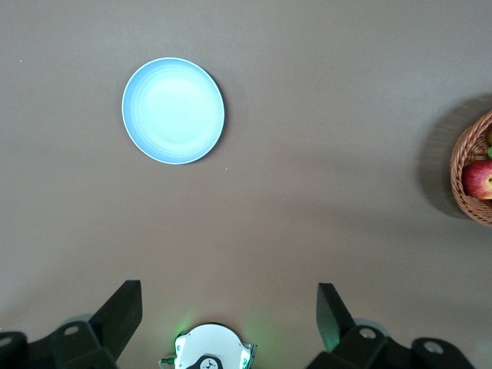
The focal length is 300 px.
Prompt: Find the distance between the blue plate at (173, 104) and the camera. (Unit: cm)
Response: approximately 58.1 centimetres

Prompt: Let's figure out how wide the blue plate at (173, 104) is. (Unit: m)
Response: approximately 0.197 metres

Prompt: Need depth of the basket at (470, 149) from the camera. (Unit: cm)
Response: approximately 56.1 centimetres

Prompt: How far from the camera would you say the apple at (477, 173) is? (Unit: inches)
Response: approximately 20.4 inches

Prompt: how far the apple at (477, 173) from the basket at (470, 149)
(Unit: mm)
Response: approximately 67 millimetres

